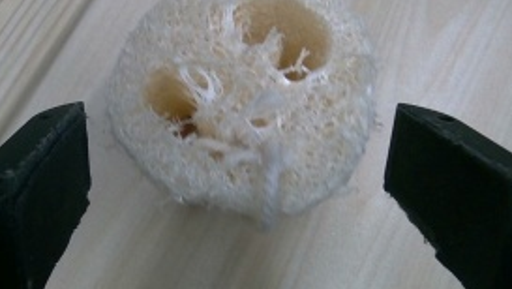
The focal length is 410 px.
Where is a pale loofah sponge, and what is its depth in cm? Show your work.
Pixel: (242, 106)
Endpoints: (121, 55), (371, 124)
Span in the image = √((371 − 121)² + (124 − 55)²) = 259 px
Physical span ≈ 5.9 cm
Distance from the camera = focal length × physical span ÷ span in the image = 410 × 5.9 ÷ 259 = 9.3 cm
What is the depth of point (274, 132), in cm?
8.4
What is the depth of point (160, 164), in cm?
8.3
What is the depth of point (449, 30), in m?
0.18
